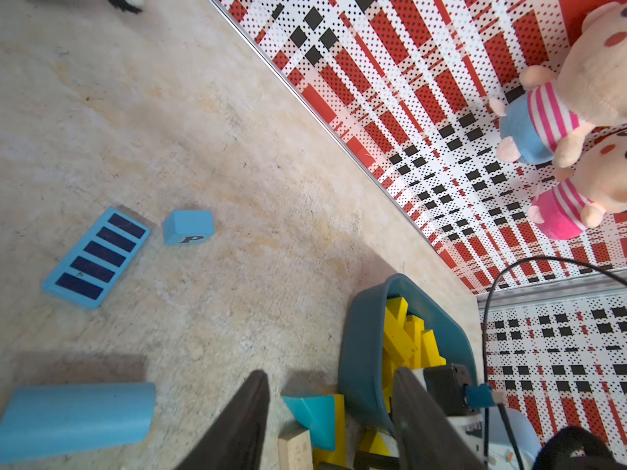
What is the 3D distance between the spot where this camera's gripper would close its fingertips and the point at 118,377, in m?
0.157

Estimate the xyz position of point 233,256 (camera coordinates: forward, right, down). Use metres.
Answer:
(0.255, -0.075, 0.019)

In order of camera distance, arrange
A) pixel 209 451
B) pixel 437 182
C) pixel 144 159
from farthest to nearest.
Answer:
1. pixel 437 182
2. pixel 144 159
3. pixel 209 451

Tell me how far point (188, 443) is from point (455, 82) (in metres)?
0.498

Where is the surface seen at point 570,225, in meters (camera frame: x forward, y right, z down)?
(0.373, 0.387, -0.014)

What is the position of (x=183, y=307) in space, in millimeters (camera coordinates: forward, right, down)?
(214, -100, 53)

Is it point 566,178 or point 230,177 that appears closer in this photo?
point 230,177

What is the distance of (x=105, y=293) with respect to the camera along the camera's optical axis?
6.81 inches

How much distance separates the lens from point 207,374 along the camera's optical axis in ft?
0.692

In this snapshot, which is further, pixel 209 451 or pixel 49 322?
pixel 49 322

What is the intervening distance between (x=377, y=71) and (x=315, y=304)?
339mm

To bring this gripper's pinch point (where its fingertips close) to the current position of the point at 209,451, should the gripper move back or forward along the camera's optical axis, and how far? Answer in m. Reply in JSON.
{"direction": "back", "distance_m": 0.034}

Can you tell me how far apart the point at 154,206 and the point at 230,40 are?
243 mm

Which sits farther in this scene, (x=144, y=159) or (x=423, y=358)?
(x=423, y=358)

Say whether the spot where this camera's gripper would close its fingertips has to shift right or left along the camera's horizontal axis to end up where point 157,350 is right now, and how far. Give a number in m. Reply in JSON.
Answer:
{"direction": "left", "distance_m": 0.115}

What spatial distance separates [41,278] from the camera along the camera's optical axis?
0.550 feet

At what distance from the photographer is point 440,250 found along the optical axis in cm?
65.7

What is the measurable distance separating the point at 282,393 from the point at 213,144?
0.237 meters

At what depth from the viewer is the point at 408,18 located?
33.8 cm

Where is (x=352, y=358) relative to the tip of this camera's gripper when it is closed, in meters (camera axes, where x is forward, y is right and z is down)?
(0.189, 0.036, 0.076)

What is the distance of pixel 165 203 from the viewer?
22.7cm

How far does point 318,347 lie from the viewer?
29.2 centimetres

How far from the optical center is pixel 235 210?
0.271 m

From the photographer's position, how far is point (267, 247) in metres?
0.285

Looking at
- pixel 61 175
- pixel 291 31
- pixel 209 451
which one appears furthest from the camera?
pixel 291 31

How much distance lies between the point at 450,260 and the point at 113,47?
726 mm

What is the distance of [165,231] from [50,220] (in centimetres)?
6.3
